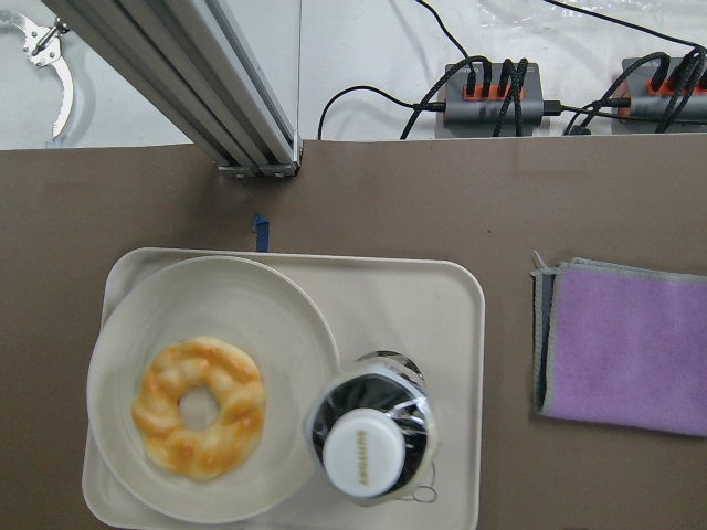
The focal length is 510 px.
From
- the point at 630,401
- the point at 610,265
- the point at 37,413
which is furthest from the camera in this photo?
the point at 37,413

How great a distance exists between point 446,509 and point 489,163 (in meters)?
0.271

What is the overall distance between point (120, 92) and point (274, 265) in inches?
12.39

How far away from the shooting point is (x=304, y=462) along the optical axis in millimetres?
380

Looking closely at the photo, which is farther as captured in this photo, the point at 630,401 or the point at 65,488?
the point at 65,488

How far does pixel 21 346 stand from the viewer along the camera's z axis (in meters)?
0.433

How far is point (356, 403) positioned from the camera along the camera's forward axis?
0.221 metres

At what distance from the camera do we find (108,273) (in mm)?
434

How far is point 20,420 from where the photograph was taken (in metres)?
0.424

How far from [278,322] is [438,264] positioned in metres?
0.134

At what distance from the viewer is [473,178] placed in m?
0.417

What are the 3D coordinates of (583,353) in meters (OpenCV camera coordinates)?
(0.169, 0.067, 0.378)

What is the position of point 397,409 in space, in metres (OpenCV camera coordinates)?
(0.018, 0.062, 0.216)

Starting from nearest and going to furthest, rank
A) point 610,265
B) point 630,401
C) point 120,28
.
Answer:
1. point 120,28
2. point 630,401
3. point 610,265

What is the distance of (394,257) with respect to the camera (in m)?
0.414

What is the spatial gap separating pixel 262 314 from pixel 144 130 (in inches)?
11.32

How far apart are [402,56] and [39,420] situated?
1.595ft

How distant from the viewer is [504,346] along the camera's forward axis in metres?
0.397

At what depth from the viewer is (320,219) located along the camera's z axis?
0.423 metres

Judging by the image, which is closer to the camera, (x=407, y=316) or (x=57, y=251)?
(x=407, y=316)

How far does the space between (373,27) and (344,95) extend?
0.085 m

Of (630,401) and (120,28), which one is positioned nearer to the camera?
(120,28)

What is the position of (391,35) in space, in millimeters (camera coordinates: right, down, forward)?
(40, -246, 551)
